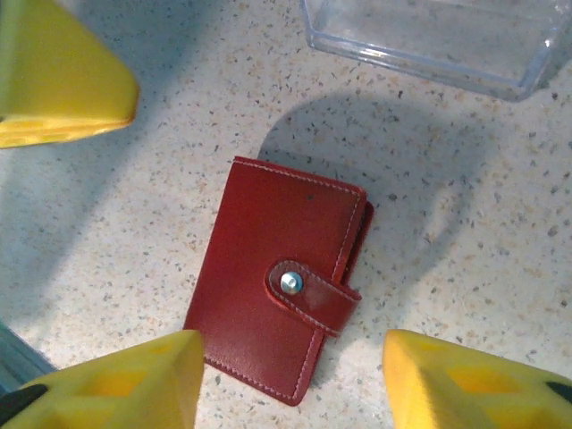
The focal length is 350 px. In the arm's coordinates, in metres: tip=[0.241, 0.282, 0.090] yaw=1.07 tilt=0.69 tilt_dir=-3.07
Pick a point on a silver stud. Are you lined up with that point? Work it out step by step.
Silver stud: pixel (290, 281)
Going straight down, the gripper lands at: (351, 312)
Error right in the picture ~ -0.023 m
Error up in the picture ~ 0.013 m
Picture right, in the arm's axes = (cos(yaw), sin(yaw)) = (cos(1.07), sin(1.07)) = (0.480, 0.877)
Picture up, in the arm's axes = (-sin(yaw), cos(yaw)) = (-0.877, 0.480)
Move = error right * picture right + error up * picture up = -0.023 * (0.480, 0.877) + 0.013 * (-0.877, 0.480) = (-0.022, -0.014) m
Target = tip + move = (0.241, 0.282) + (-0.022, -0.014) = (0.219, 0.268) m
Length of the move = sqrt((-0.022)**2 + (-0.014)**2) = 0.026 m
Lined up (within 0.02 m)? 0.026 >= 0.02, so no
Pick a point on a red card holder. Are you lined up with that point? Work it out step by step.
Red card holder: pixel (289, 222)
Going straight down, the gripper lands at: (351, 312)
Error right in the picture ~ -0.027 m
Error up in the picture ~ 0.040 m
Picture right, in the arm's axes = (cos(yaw), sin(yaw)) = (cos(1.07), sin(1.07)) = (0.480, 0.877)
Picture up, in the arm's axes = (-sin(yaw), cos(yaw)) = (-0.877, 0.480)
Move = error right * picture right + error up * picture up = -0.027 * (0.480, 0.877) + 0.040 * (-0.877, 0.480) = (-0.048, -0.004) m
Target = tip + move = (0.241, 0.282) + (-0.048, -0.004) = (0.193, 0.278) m
Length of the move = sqrt((-0.048)**2 + (-0.004)**2) = 0.048 m
Lined up (within 0.02 m)? 0.048 >= 0.02, so no
